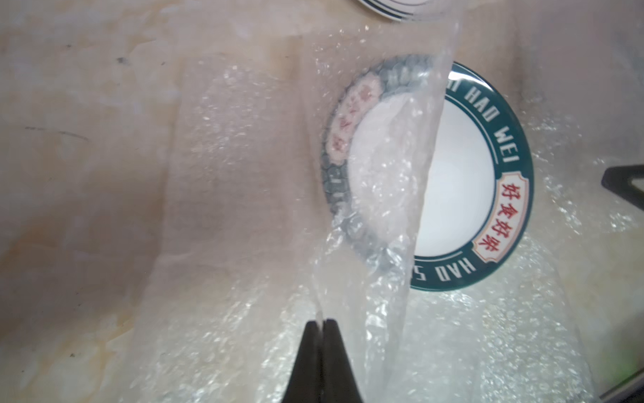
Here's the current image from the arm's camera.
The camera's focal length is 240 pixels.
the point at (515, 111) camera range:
28 centimetres.
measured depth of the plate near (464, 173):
25 centimetres.
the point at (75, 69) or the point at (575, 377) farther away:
The point at (575, 377).
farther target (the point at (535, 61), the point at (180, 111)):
The point at (535, 61).
